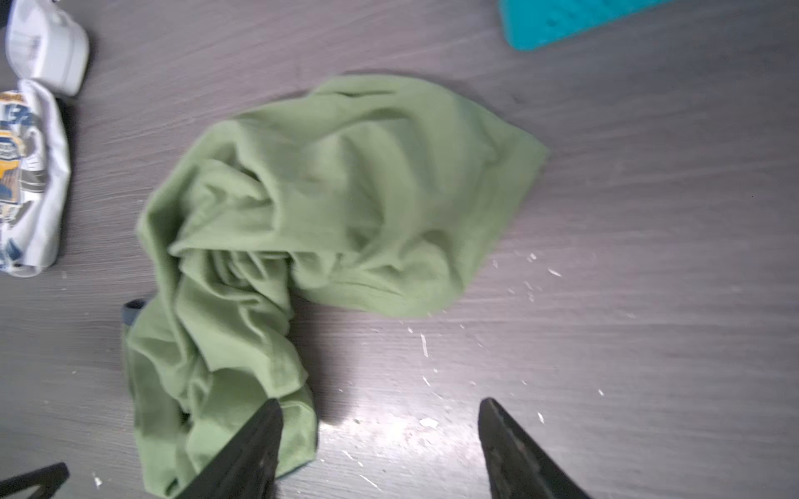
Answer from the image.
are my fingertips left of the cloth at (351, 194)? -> No.
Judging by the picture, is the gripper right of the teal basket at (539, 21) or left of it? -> left
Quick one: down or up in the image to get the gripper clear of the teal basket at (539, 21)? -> down
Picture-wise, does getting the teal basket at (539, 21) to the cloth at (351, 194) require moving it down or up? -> down
